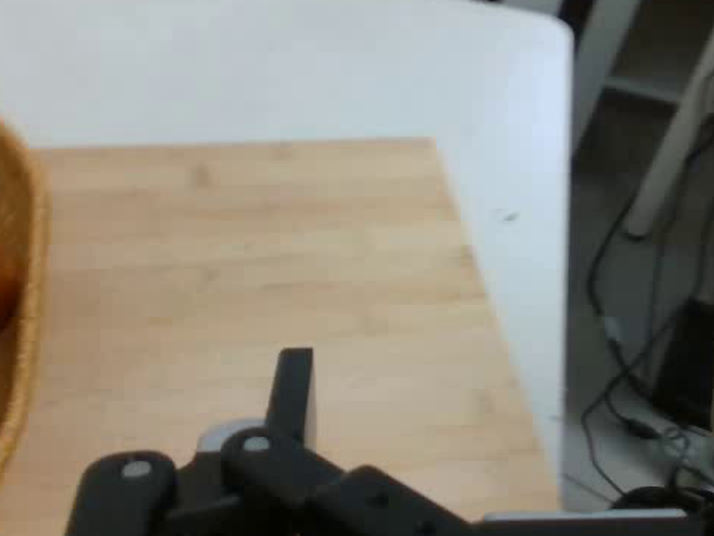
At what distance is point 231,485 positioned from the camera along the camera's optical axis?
13.5cm

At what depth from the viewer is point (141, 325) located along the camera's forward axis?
581mm

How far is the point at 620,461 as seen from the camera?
152.1cm

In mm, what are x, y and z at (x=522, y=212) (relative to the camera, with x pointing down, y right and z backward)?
(-44, 130, -710)

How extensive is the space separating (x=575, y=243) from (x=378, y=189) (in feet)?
4.091

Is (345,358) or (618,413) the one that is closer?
(345,358)

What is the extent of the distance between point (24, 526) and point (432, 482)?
224 mm

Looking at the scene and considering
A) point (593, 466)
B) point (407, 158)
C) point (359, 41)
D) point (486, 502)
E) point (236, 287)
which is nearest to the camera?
point (486, 502)

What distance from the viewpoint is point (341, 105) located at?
2.518 ft

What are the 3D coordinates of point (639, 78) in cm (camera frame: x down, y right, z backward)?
(-42.1, 62.8, -202.2)

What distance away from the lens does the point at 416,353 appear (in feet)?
1.939

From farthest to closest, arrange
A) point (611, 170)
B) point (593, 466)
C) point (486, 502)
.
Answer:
point (611, 170), point (593, 466), point (486, 502)

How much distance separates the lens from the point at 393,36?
847mm

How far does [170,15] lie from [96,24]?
6.5cm

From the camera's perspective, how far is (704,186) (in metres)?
2.026

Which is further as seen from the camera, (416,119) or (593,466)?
(593,466)

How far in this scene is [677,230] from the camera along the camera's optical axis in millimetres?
1925

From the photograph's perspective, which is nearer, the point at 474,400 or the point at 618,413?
the point at 474,400

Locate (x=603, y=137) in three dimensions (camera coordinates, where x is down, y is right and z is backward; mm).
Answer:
(-305, 574, -2115)

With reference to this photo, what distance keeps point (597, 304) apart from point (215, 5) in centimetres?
113.4

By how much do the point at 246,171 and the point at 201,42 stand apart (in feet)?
0.572

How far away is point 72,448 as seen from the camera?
0.519m

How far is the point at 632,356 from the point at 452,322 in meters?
1.163
